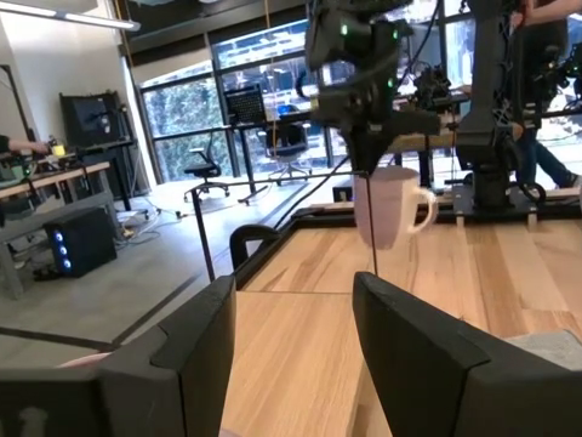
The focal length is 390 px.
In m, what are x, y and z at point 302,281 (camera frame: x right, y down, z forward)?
(0.014, 0.081, 0.515)

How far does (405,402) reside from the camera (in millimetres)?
79

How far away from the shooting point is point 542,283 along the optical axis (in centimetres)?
46.7

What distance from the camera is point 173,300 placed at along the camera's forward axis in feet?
7.013

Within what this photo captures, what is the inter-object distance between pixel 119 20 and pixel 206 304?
16.052ft

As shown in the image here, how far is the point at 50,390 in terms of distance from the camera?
0.033 metres

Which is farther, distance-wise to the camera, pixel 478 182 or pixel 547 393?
pixel 478 182

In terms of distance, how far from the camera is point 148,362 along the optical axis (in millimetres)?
58

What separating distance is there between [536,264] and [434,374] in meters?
0.523

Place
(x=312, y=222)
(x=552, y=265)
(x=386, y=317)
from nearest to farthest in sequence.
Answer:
(x=386, y=317), (x=552, y=265), (x=312, y=222)

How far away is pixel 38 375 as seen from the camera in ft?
0.109

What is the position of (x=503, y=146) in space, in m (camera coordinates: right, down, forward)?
(0.322, -0.110, 0.628)

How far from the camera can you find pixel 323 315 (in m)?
0.432

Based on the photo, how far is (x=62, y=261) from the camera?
2584 mm

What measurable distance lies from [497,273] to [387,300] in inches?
18.30

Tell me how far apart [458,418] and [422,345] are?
0.042 feet

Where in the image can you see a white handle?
[422, 209]

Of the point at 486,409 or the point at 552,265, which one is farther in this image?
the point at 552,265
